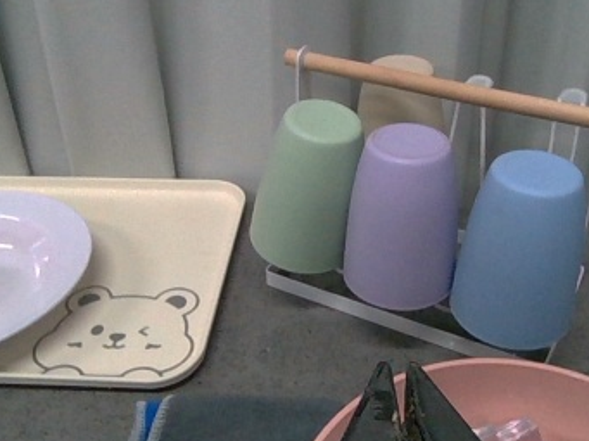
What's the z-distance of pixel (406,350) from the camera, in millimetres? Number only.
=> 499
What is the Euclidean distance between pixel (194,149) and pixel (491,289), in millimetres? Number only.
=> 368
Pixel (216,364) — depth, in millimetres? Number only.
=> 496
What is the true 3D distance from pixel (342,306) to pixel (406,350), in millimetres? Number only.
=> 63
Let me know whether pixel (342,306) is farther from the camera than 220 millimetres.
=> Yes
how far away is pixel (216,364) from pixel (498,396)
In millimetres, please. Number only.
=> 218
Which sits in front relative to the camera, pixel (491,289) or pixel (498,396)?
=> pixel (498,396)
